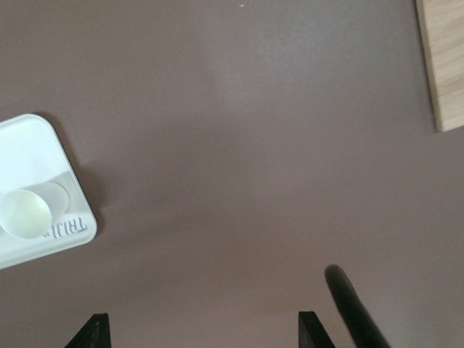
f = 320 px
Say whether the arm needs to shift left or right to align with the white cup seen at (x=26, y=211).
=> Left, judging by the image.
Estimate how much forward motion is left before the fingertips draw even with the white cup seen at (x=26, y=211). A rough figure will do.
=> 13 inches forward.
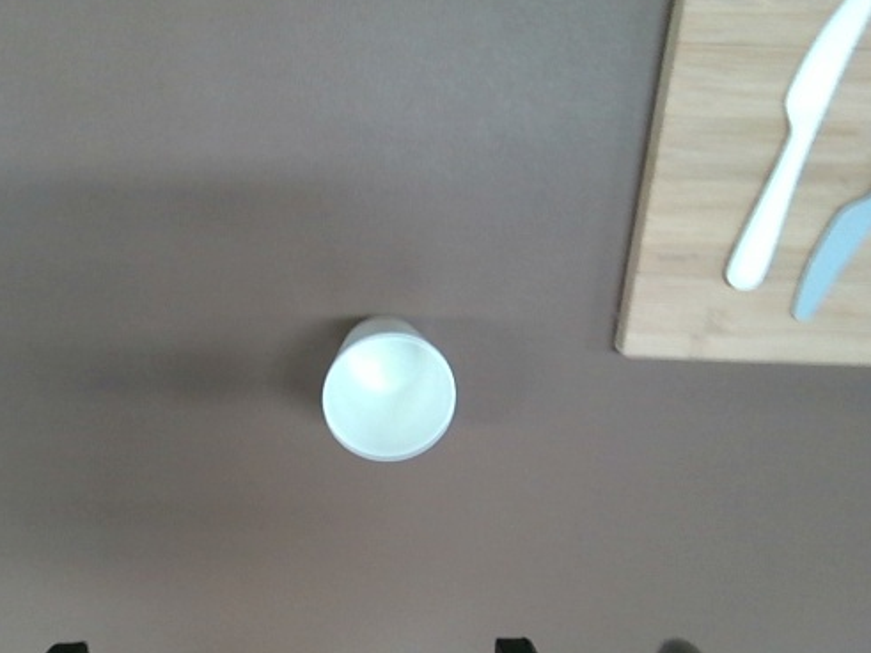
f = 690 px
Say whether the arm needs to shift left or right to align with the white cup seen at (x=391, y=384).
=> Right, judging by the image.
Estimate how much forward motion is left before the fingertips draw even with the white cup seen at (x=391, y=384). A rough figure will do.
=> 11 inches forward.
